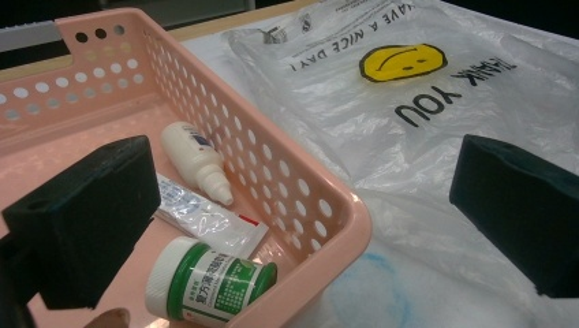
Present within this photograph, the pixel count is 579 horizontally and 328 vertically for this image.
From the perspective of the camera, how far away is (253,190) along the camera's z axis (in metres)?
0.195

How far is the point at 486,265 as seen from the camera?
7.30 inches

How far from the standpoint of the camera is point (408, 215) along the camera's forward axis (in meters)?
0.211

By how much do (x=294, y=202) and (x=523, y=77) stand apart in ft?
1.154

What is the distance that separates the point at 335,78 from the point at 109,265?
311 mm

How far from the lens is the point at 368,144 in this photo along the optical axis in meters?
0.262

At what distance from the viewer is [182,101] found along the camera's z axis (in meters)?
0.248

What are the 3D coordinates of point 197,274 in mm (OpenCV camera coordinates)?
(-44, 52, 140)

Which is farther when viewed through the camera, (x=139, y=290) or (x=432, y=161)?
(x=432, y=161)

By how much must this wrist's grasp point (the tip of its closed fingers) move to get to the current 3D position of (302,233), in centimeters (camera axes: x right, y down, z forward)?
(0.2, 4.1, 5.1)

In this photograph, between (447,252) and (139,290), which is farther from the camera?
(447,252)

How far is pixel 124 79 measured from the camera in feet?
0.930

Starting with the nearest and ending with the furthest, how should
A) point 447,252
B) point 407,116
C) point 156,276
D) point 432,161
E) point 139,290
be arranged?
1. point 156,276
2. point 139,290
3. point 447,252
4. point 432,161
5. point 407,116

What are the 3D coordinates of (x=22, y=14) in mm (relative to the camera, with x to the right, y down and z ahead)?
(-1165, -654, 1288)

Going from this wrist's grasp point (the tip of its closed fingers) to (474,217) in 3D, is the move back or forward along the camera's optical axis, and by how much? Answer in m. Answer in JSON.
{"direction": "back", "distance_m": 0.029}

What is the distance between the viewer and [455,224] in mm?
206

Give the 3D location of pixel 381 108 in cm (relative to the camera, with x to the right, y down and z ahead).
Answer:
(9.2, -5.6, 29.6)

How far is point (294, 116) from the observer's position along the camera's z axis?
28.8 centimetres

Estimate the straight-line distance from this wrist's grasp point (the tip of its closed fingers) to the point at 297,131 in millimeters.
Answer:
167

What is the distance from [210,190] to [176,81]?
0.102 metres

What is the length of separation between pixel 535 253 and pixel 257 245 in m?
0.147

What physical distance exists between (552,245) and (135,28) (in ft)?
1.029

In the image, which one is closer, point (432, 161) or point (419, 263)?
point (419, 263)

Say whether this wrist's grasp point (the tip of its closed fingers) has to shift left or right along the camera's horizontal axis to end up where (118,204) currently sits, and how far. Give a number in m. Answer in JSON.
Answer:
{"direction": "left", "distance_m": 0.043}

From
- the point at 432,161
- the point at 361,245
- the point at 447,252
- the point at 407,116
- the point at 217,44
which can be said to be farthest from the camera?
the point at 217,44

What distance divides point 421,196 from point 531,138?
0.140 metres

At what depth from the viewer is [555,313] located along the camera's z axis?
166 mm
